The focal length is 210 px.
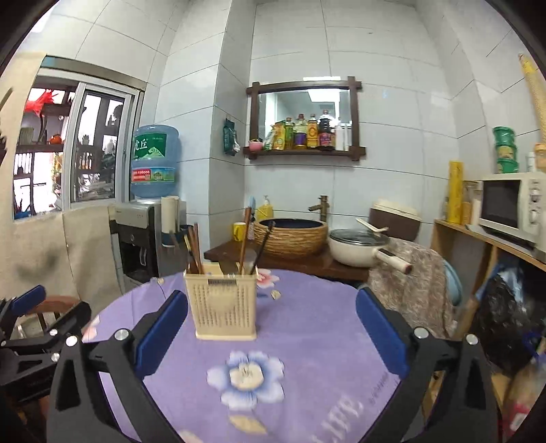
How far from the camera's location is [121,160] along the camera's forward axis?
0.938 m

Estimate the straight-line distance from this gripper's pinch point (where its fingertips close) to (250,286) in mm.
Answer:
258

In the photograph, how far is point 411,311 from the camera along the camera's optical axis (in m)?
0.718

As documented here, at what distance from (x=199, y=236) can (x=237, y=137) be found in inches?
25.87

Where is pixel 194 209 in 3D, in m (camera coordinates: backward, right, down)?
(-1.070, -0.422, -0.114)

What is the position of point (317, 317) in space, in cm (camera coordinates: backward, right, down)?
(-47.8, 10.9, 21.4)

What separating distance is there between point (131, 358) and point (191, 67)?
1453 mm

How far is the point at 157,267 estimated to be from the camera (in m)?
0.906

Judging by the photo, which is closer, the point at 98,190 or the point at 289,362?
the point at 289,362

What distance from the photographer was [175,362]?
30.4cm

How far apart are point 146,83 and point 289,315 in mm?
1511

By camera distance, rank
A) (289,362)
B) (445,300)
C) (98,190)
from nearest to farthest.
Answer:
1. (289,362)
2. (445,300)
3. (98,190)

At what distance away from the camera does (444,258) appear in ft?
3.326

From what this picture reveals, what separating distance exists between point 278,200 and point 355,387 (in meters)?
1.174

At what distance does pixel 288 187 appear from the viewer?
1297 millimetres

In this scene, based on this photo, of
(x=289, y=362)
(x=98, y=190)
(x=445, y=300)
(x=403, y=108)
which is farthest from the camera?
(x=403, y=108)

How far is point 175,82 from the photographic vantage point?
985mm

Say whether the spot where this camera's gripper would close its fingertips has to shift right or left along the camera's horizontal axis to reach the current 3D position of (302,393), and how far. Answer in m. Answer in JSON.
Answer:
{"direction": "right", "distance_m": 0.045}

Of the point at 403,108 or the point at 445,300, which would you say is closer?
the point at 445,300

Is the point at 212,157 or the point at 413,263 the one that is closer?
the point at 413,263

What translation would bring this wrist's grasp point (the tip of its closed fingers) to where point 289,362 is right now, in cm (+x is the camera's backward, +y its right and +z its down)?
(-20.4, 3.0, 20.7)

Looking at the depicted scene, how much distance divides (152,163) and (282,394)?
1.038 metres

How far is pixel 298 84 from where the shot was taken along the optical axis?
3.608ft

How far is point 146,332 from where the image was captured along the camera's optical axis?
0.228 feet

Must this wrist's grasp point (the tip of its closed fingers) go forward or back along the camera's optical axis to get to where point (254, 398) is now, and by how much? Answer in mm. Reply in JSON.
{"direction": "forward", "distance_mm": 117}

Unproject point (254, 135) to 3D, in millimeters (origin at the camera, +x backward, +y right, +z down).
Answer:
(-1286, -122, -633)

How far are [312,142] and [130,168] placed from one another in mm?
1099
